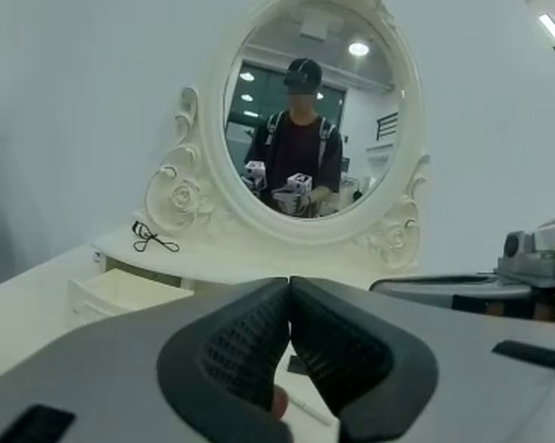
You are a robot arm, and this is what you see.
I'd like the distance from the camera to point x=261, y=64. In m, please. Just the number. 0.457
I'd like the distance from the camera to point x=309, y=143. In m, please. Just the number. 0.523
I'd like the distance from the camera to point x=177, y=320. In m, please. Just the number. 0.071
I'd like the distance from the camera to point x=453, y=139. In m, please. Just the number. 0.528
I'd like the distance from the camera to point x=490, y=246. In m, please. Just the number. 0.648
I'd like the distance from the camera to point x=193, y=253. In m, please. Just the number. 0.444
